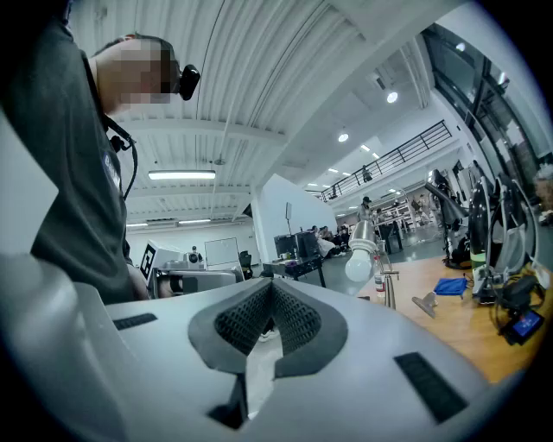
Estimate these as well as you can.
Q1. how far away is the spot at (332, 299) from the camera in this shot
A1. Somewhere near 0.07 m.

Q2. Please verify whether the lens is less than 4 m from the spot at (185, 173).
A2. yes

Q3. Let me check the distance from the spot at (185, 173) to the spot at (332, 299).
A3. 2.53 m or so.

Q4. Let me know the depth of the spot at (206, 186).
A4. The depth is 2.99 m.

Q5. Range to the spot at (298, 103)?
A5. 1.44 m.

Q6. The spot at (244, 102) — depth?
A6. Roughly 1.30 m from the viewpoint.

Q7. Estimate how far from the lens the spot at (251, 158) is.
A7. Estimated at 2.42 m.

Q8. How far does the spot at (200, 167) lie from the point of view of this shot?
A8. Somewhere near 2.26 m.

